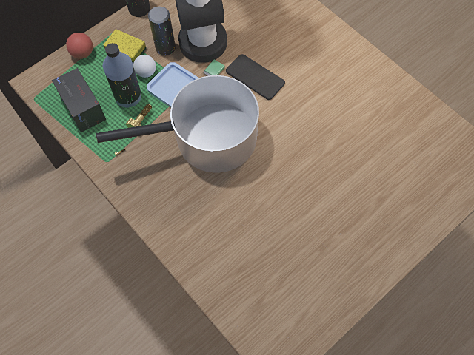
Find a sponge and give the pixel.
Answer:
(127,44)

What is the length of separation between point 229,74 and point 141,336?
1080 millimetres

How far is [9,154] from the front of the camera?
2.37 m

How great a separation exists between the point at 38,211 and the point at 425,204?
156.1cm

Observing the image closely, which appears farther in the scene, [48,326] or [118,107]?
[48,326]

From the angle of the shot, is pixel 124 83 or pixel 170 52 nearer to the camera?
pixel 124 83

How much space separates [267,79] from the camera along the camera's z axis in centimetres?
143.9

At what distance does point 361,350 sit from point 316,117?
100.9 centimetres

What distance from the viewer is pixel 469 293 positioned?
82.27 inches

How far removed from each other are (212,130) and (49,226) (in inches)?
44.42

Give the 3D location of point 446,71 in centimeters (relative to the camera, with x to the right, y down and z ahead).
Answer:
(93.2, -47.2, 251.3)

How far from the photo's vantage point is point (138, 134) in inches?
49.10

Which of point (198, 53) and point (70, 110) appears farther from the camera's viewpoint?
point (198, 53)

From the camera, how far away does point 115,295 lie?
6.923 ft

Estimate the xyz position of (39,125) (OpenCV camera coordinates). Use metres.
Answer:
(-0.721, -0.191, 2.069)

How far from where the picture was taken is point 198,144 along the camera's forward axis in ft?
4.48

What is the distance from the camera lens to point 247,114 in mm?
1393

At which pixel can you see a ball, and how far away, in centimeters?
(144, 66), 141.0 centimeters

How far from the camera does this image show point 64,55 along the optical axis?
1.49 metres
